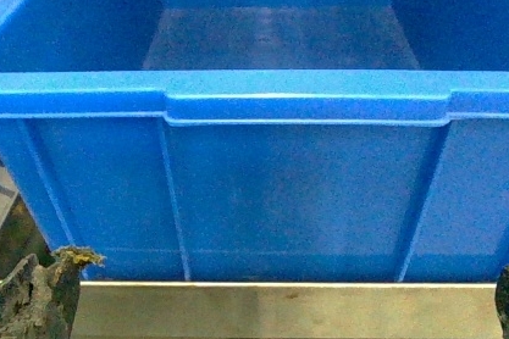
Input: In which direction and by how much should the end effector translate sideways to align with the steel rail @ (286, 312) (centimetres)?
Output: About 1.5 cm to the right, I think.
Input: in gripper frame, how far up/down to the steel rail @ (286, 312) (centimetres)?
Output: You'd move 15.3 cm down.
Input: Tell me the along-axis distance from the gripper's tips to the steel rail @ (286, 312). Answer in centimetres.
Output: 13.3 cm more.
